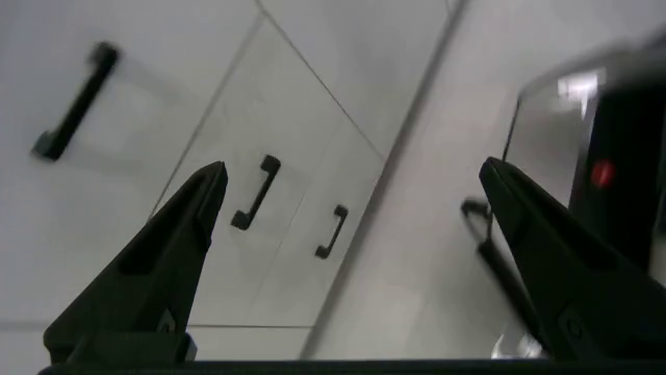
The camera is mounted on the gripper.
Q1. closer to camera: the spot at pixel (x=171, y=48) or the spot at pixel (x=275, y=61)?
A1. the spot at pixel (x=171, y=48)

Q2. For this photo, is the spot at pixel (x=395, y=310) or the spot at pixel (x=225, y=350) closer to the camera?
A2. the spot at pixel (x=225, y=350)

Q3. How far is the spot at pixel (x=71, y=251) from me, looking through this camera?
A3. 29.5 centimeters

